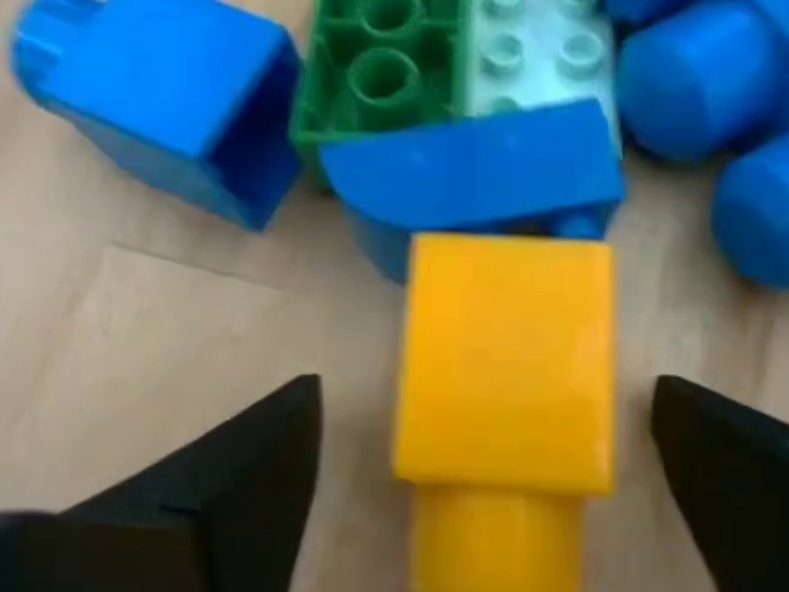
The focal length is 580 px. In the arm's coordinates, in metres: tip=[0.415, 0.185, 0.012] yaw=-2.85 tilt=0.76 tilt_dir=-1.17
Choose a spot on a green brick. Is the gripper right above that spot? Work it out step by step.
Green brick: pixel (382, 82)
Spot straight below the gripper: (492, 399)
Offset right in the image ≈ -0.020 m
Offset up in the image ≈ 0.061 m
Image right, in the arm's axes = (cos(yaw), sin(yaw)) = (cos(-2.85), sin(-2.85)) = (-0.958, -0.287)
Image up, in the arm's axes = (-sin(yaw), cos(yaw)) = (0.287, -0.958)
Move = offset right × image right + offset up × image up = -0.020 × (-0.958, -0.287) + 0.061 × (0.287, -0.958) = (0.037, -0.053) m
New position = tip + move = (0.415, 0.185) + (0.037, -0.053) = (0.452, 0.132) m
Length of the move = √(0.037² + (-0.053)²) = 0.065 m
Lined up (within 0.02 m)? 0.065 ≥ 0.02, so no
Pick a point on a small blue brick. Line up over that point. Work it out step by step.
Small blue brick: pixel (507, 172)
Spot straight below the gripper: (492, 399)
Offset right in the image ≈ 0.004 m
Offset up in the image ≈ 0.030 m
Image right, in the arm's axes = (cos(yaw), sin(yaw)) = (cos(-2.85), sin(-2.85)) = (-0.958, -0.287)
Image up, in the arm's axes = (-sin(yaw), cos(yaw)) = (0.287, -0.958)
Move = offset right × image right + offset up × image up = 0.004 × (-0.958, -0.287) + 0.030 × (0.287, -0.958) = (0.005, -0.030) m
New position = tip + move = (0.415, 0.185) + (0.005, -0.030) = (0.420, 0.155) m
Length of the move = √(0.005² + (-0.030)²) = 0.030 m
Lined up before moving (within 0.02 m)? 0.030 ≥ 0.02, so no
